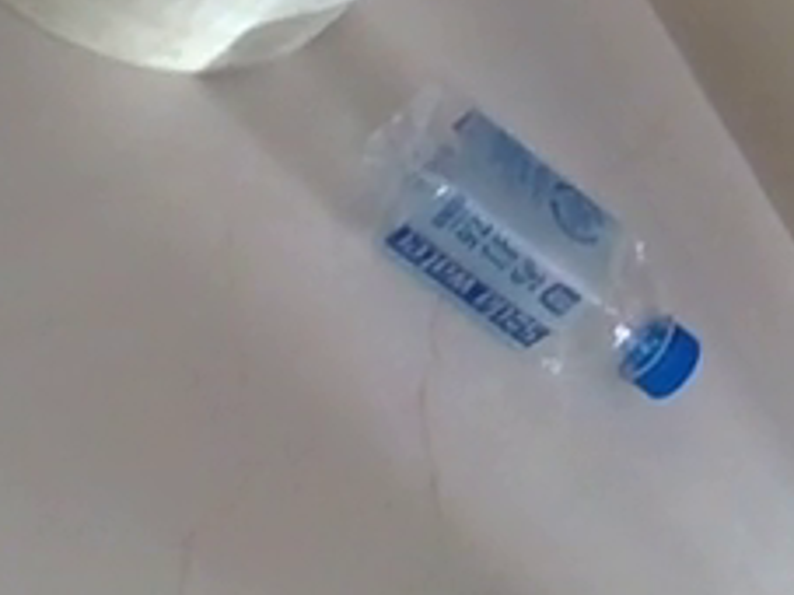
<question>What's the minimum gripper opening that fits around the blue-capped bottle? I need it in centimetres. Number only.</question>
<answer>6.6</answer>
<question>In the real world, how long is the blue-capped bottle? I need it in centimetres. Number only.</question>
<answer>16.6</answer>
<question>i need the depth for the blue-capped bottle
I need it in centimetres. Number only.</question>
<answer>52.2</answer>
